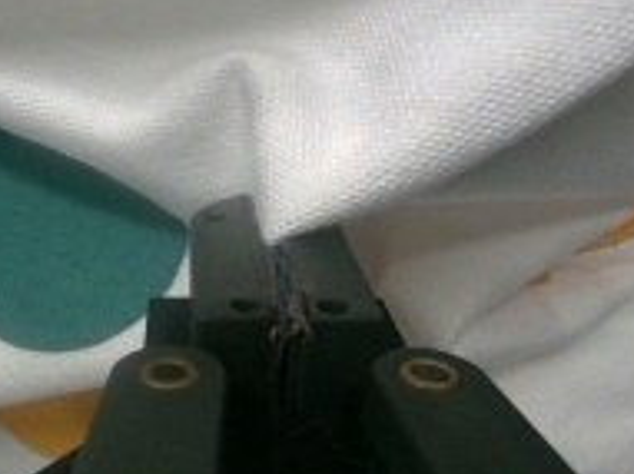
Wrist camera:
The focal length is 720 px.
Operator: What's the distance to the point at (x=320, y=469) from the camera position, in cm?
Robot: 8.2 cm
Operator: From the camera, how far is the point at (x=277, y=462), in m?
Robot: 0.084 m
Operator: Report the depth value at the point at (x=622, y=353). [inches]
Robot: 8.4 in
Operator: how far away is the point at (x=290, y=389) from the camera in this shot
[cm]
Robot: 8.2 cm
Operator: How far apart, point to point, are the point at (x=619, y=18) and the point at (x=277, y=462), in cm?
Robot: 6.6 cm
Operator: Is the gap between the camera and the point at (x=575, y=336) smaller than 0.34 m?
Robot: yes
